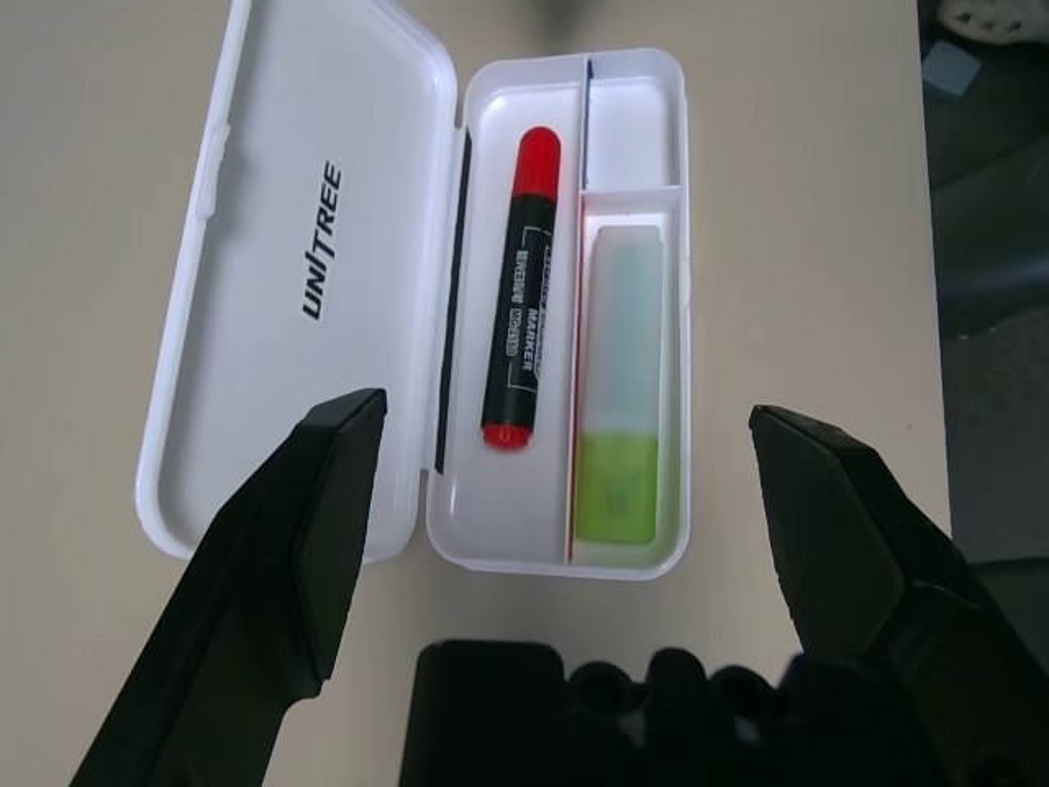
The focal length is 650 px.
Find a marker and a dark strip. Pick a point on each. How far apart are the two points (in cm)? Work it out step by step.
Marker: at (512, 392), depth: about 22.0 cm
Dark strip: at (464, 179), depth: about 25.8 cm
Difference in the image plane: about 8.8 cm
Depth difference = 25.8 - 22.0 = 3.8 cm
Distance = sqrt(difference in the image plane^2 + depth difference^2) = sqrt(8.8^2 + 3.8^2) = 9.6 cm
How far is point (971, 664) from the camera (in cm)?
7.0
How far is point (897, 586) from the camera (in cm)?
7.6
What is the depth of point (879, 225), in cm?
22.4
